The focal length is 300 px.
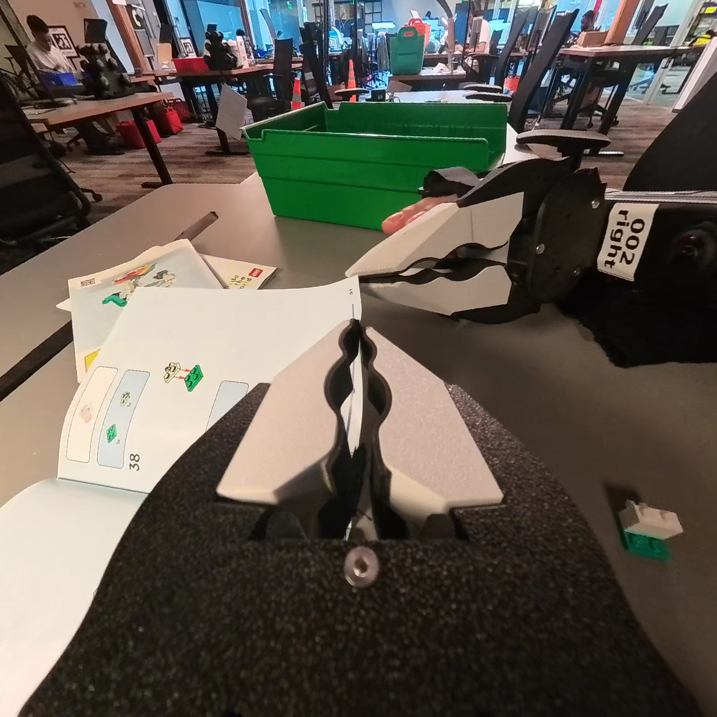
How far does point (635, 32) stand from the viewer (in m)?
4.005

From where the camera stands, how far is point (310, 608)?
4.5cm

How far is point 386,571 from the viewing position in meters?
0.049

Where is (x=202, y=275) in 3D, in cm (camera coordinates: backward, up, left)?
(-30.9, 8.5, 16.0)

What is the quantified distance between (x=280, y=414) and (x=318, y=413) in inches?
0.42

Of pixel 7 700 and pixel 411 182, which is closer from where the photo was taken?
pixel 7 700

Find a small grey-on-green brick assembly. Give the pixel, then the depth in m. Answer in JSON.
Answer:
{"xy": [648, 531], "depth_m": 0.138}

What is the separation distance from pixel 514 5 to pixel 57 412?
22.228 ft

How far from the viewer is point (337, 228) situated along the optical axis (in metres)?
0.396

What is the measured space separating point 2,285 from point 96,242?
0.108m

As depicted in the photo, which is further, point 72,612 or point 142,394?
point 142,394

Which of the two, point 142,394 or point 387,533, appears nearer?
point 387,533

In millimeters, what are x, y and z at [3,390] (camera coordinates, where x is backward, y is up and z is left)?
(-222, -23, 263)

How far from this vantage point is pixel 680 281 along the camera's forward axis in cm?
14.1

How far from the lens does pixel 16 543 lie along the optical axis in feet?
0.455

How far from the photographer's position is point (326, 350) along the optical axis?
111 millimetres

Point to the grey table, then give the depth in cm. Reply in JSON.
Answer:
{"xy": [485, 387], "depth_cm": 20.8}

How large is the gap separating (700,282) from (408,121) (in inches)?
18.14

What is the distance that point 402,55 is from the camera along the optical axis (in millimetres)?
2961
